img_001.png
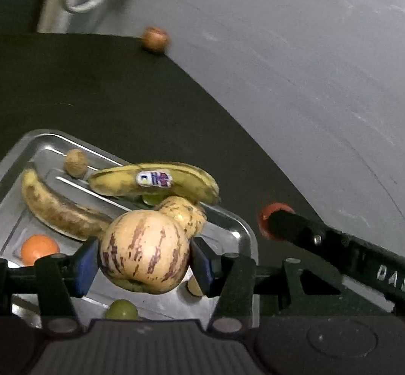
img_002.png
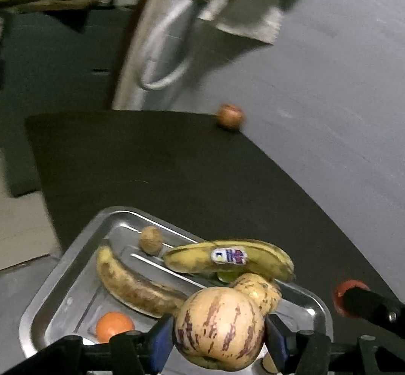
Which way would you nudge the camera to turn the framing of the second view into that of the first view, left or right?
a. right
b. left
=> a.
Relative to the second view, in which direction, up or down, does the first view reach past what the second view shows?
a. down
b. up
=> a.
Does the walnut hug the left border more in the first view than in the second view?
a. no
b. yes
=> b.
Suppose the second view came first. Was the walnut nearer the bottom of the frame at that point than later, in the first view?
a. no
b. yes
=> b.
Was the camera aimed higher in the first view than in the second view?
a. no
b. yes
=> a.
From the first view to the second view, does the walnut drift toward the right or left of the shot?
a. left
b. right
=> b.
